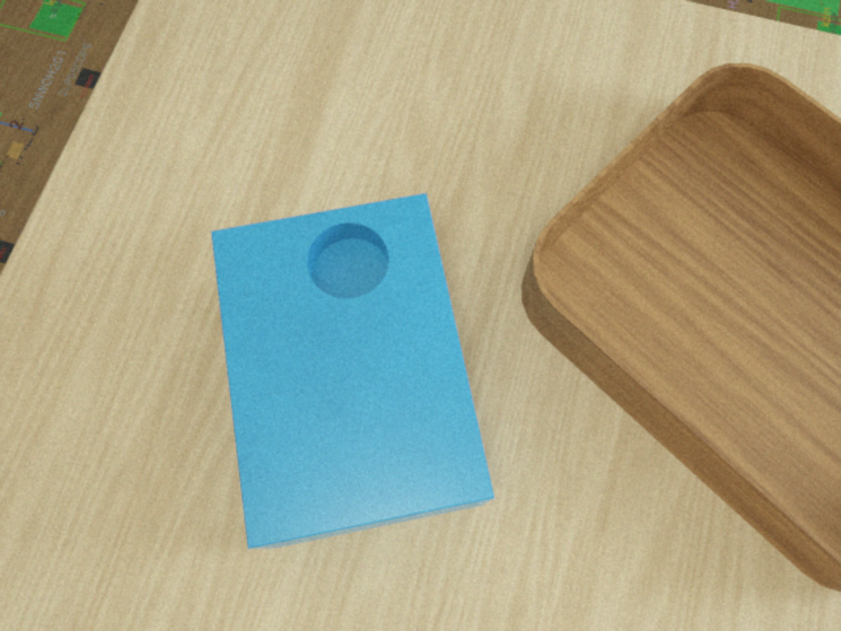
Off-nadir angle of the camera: 18 degrees
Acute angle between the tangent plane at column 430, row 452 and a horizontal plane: 0 degrees
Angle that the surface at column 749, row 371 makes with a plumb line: 90 degrees
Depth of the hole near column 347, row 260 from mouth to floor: 1.4 cm
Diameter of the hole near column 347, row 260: 2.9 cm
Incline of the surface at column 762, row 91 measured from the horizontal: 90 degrees
